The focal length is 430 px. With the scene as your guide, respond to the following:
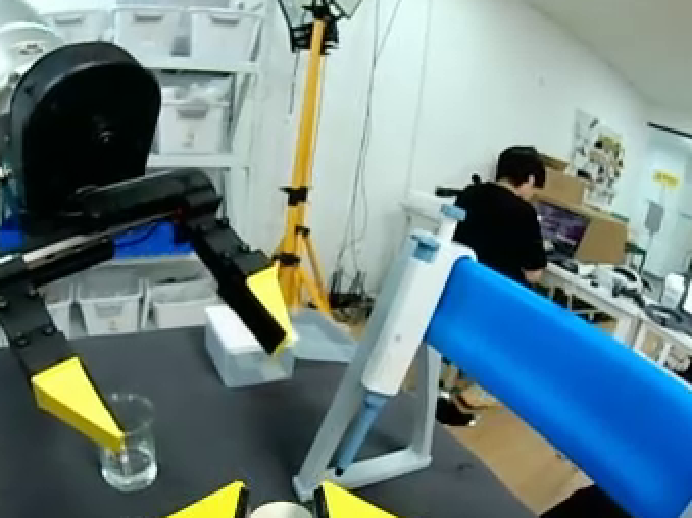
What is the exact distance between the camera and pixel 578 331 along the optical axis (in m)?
0.22

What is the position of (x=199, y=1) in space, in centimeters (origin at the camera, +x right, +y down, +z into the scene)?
(-70.1, -140.9, 190.2)

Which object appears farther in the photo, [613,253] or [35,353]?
[613,253]

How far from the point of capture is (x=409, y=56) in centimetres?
262.0

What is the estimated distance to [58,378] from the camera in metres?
0.12

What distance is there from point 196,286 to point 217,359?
1.59 meters

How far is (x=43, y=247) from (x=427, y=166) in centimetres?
294.3

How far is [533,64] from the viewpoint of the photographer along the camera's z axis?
317.7 centimetres

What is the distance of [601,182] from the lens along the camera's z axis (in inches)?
162.23

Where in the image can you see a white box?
[245, 347]

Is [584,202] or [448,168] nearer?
[448,168]

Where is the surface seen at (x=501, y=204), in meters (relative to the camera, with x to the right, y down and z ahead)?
(0.595, -0.221, 1.576)

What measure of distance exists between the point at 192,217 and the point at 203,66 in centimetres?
164.8

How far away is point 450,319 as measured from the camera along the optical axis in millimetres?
300

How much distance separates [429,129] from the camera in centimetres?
286.8

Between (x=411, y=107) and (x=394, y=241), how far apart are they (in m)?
0.94

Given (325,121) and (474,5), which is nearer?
(325,121)

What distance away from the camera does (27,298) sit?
13.8 cm

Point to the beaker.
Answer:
(133, 437)
